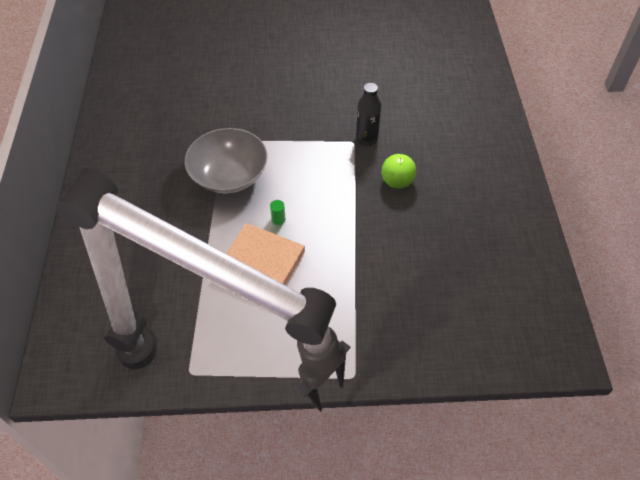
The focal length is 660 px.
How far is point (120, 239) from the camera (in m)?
1.416
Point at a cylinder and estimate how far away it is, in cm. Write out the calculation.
Position in the image: (277, 212)
Endpoints: (276, 200), (278, 224)
Span in pixels = √((278 - 276)² + (224 - 200)²) = 24 px
True span ≈ 5.3 cm
Depth = focal length · true span / span in pixels = 660 · 5.3 / 24 = 145.8 cm
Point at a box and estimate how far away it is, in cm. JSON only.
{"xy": [267, 252], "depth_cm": 136.4}
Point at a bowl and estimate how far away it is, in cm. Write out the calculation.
Position in the image: (226, 160)
Endpoints: (185, 160), (266, 160)
Span in pixels = 266 - 185 = 81 px
True span ≈ 18.2 cm
Depth = focal length · true span / span in pixels = 660 · 18.2 / 81 = 148.3 cm
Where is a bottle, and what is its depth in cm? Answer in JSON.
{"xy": [368, 116], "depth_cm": 148.9}
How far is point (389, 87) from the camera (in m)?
1.685
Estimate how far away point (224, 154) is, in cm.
154.1
